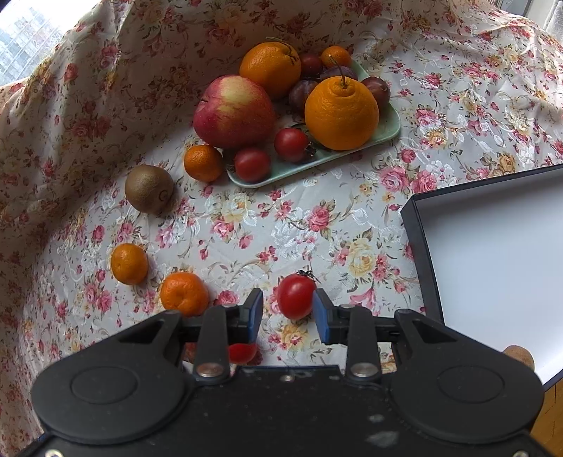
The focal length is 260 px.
(1) Seen from the camera, which is farther off, the spot at (280, 382) or the white box at (493, 267)?
Solution: the white box at (493, 267)
(2) Give me the direct distance from the red tomato at (296, 295) to the spot at (509, 304). Answer in metres. A rough figure will do.
Solution: 0.21 meters
(3) Need depth of the red tomato at (296, 295) from the camera. Answer in metres. A rough figure will do.
Solution: 0.19 meters
(4) Please give distance of the white box at (493, 267) from the spot at (432, 314). Answer in metres. A rough figure will do.
Solution: 0.09 meters
(5) Compute the depth of the spot at (254, 79) in camera coordinates. Answer in metres. A rough figure will do.
Solution: 0.23 meters
(6) How far into the scene is the spot at (319, 180), counting from the camera? Answer in metres. A rough figure will do.
Solution: 0.25 meters
(7) What's the camera depth reading for the spot at (329, 138)? Answer in metres. A rough figure will do.
Solution: 0.22 meters
